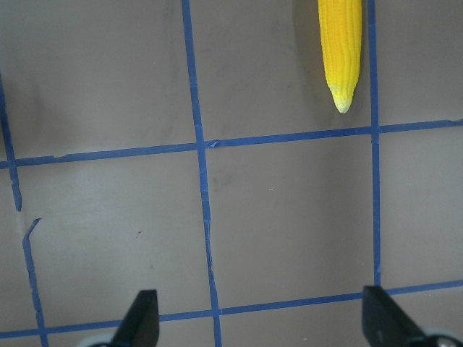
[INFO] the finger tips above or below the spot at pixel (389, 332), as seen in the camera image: above
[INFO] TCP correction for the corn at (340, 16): 110 mm right / 216 mm up
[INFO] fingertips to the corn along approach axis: 251 mm
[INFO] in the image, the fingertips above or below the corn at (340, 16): below
